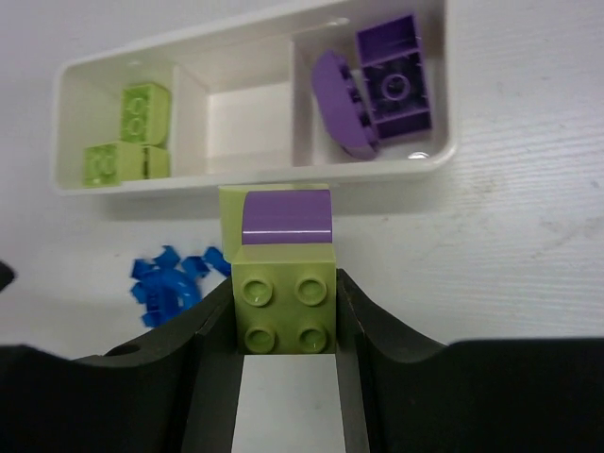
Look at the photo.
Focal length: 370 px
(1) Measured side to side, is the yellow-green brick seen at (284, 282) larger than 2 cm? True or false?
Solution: True
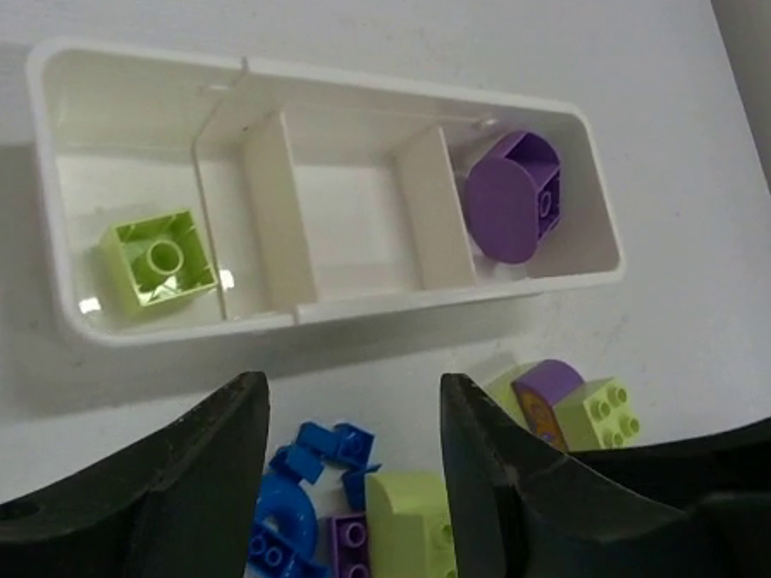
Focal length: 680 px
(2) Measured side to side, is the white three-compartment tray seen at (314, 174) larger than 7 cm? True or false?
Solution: True
